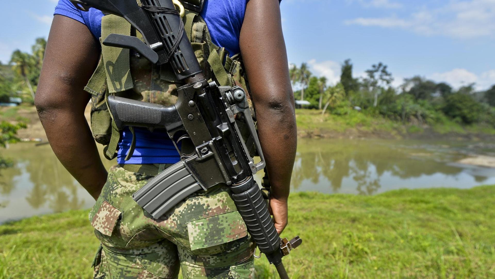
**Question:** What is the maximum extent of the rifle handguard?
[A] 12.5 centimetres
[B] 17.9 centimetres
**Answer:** [B] 17.9 centimetres

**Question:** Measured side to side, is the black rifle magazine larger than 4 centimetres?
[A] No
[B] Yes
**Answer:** [B] Yes

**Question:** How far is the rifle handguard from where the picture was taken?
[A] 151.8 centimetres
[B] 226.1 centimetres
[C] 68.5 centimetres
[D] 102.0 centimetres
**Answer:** [C] 68.5 centimetres

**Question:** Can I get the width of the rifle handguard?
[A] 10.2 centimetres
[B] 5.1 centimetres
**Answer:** [B] 5.1 centimetres

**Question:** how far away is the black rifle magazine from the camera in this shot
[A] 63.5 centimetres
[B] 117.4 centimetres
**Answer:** [A] 63.5 centimetres

